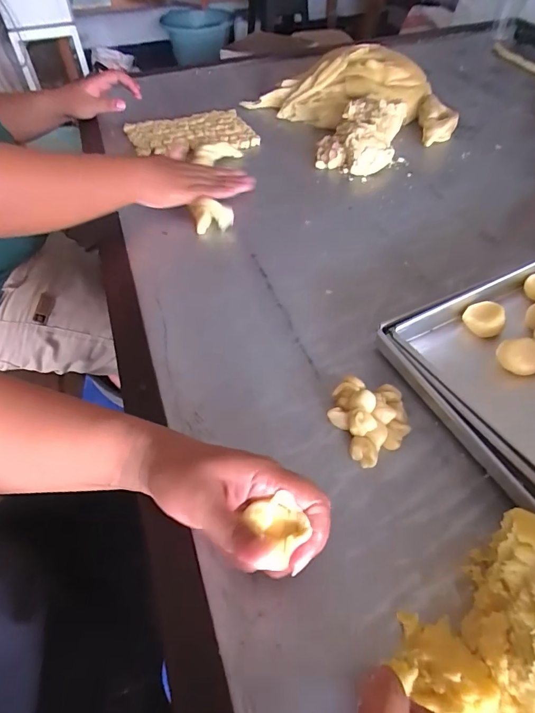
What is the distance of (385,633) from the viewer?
0.941 ft

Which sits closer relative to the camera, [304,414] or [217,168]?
[304,414]

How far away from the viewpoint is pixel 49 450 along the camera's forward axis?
30.7cm

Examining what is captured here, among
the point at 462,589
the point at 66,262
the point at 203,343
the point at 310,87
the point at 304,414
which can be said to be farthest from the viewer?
the point at 310,87

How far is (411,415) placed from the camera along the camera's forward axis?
15.75 inches

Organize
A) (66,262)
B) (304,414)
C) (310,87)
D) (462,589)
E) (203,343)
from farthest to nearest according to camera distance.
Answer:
(310,87) > (66,262) > (203,343) > (304,414) > (462,589)

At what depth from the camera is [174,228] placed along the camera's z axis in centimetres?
58.8

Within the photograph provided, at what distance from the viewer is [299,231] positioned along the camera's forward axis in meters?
0.578

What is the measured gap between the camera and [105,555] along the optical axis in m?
0.347

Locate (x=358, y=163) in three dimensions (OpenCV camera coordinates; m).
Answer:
(0.143, -0.303, 0.657)

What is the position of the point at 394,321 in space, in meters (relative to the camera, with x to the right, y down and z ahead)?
(0.129, -0.036, 0.428)

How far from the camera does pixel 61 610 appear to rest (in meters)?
0.332

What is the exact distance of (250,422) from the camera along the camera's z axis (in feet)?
1.297

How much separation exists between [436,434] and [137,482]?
0.863 feet

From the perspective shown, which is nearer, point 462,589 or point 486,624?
point 486,624

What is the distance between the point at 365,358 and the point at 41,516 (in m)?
0.328

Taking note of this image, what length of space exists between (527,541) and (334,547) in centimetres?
13.3

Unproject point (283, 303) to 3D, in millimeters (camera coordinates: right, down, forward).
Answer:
(19, -62, 494)

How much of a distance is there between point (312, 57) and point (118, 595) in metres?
1.144

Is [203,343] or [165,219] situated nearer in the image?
[203,343]

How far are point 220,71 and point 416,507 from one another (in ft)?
3.153

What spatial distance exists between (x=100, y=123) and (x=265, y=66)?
46.9cm

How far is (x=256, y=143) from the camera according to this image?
2.461 ft
